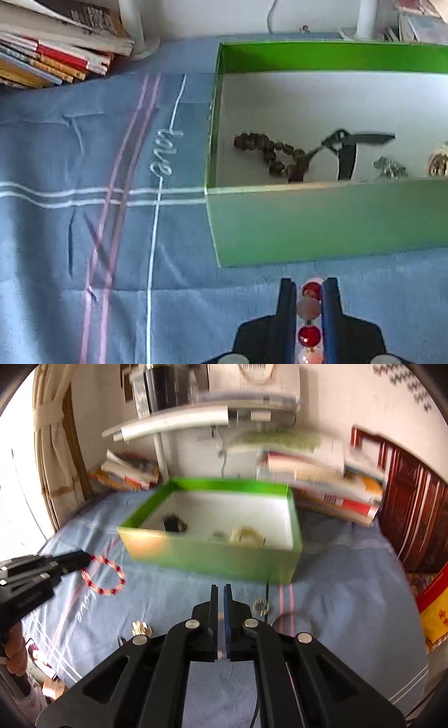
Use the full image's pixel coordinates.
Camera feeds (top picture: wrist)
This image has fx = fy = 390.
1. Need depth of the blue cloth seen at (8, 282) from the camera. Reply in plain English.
The distance between the lens and the blue cloth seen at (8, 282) is 263 millimetres.
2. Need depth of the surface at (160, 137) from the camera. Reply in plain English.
The distance between the lens and the surface at (160, 137) is 380 millimetres.
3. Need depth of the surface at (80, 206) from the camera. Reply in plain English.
The distance between the lens and the surface at (80, 206) is 321 millimetres.
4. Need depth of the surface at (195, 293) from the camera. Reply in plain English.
The distance between the lens and the surface at (195, 293) is 251 millimetres.
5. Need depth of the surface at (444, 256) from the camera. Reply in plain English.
The distance between the lens and the surface at (444, 256) is 244 millimetres.
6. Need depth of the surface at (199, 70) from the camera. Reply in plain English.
The distance between the lens and the surface at (199, 70) is 488 millimetres.
